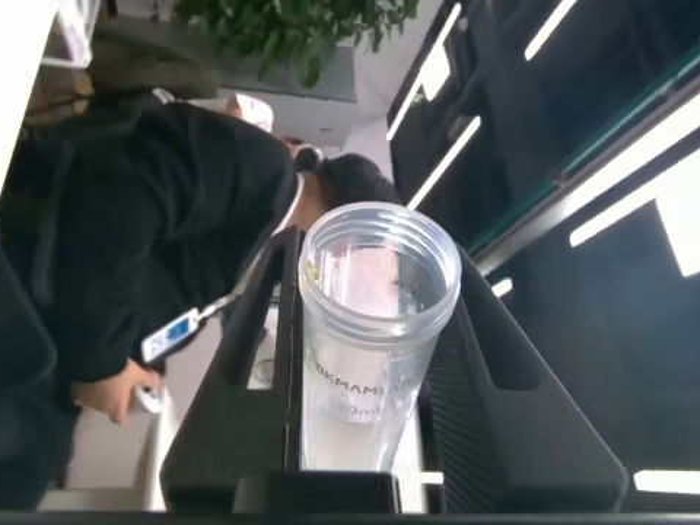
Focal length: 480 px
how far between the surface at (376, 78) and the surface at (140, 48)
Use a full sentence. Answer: The surface at (376, 78) and the surface at (140, 48) are 9.3 ft apart.
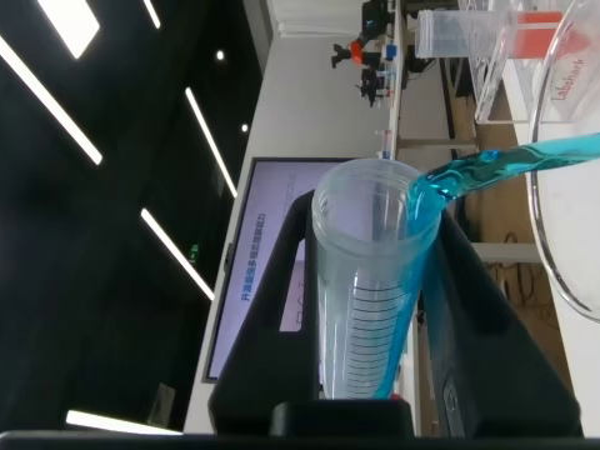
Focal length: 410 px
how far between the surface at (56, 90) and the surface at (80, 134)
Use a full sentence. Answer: The surface at (56, 90) and the surface at (80, 134) are 1.3 ft apart.
